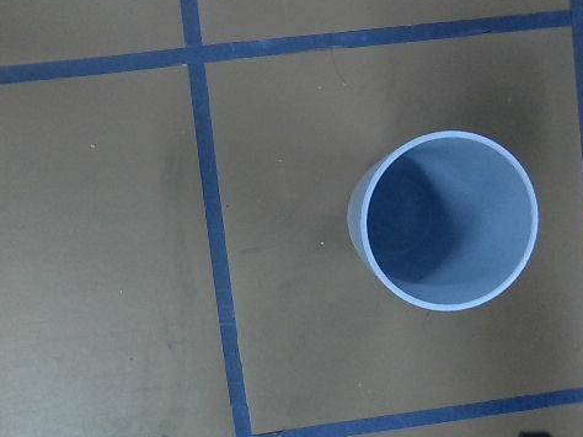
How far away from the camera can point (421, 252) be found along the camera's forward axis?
34.3cm

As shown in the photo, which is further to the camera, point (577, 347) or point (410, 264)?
point (577, 347)

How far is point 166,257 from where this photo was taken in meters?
0.342

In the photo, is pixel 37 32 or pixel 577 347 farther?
pixel 577 347

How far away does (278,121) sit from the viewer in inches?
13.50

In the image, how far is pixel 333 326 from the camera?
350 mm

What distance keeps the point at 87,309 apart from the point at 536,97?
303 millimetres

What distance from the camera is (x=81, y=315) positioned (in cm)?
34.1

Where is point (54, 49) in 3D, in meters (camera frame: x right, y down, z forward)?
(-0.137, -0.097, 0.334)

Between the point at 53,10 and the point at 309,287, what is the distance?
0.721ft

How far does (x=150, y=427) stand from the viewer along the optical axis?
0.346 meters

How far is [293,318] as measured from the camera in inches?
13.71

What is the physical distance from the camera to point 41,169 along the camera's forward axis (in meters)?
0.336

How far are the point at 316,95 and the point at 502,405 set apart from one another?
0.228 metres

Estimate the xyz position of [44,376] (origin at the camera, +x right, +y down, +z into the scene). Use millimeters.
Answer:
(-148, 95, 341)

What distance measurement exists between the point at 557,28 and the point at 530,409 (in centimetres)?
24.0

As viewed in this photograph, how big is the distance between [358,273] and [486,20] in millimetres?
173

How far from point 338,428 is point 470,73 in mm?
235

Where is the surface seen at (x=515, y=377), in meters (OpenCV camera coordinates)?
(0.144, 0.102, 0.358)

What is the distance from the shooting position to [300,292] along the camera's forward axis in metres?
0.348
